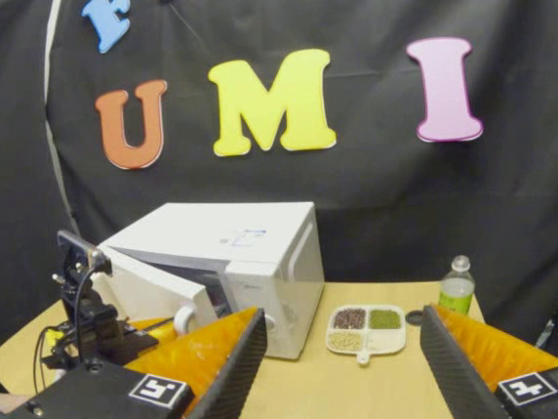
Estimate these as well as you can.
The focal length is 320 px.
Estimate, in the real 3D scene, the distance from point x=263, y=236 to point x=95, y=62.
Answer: 99.8 centimetres
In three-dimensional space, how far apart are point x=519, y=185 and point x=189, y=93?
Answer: 99.2 centimetres
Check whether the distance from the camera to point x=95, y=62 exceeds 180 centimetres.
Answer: nope
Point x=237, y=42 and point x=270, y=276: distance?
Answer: 73.5 centimetres
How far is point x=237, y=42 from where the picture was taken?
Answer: 77.9 centimetres
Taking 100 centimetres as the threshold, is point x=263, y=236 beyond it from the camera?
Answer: nope
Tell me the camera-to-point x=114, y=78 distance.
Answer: 89.8 centimetres
